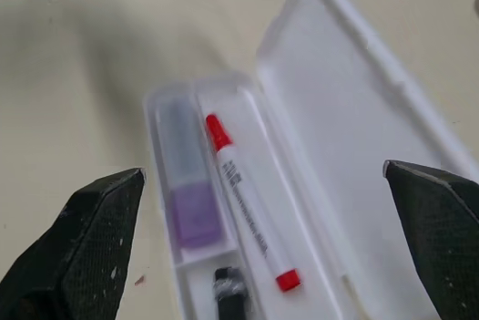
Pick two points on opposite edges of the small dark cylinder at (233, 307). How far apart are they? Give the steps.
Real span ≈ 1.7 cm
Edge pixels: (216, 310), (248, 306)
Apparent span = √((248 - 216)² + (310 - 306)²) = 32 px
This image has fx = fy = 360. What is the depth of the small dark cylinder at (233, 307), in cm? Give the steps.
Distance from the camera = focal length · real span / apparent span = 360 · 1.7 / 32 = 19.1 cm
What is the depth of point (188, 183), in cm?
22.5
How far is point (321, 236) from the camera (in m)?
0.213
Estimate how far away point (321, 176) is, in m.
0.221
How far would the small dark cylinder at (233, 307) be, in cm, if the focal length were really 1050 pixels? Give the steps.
Distance from the camera = focal length · real span / apparent span = 1050 · 1.7 / 32 = 55.8 cm
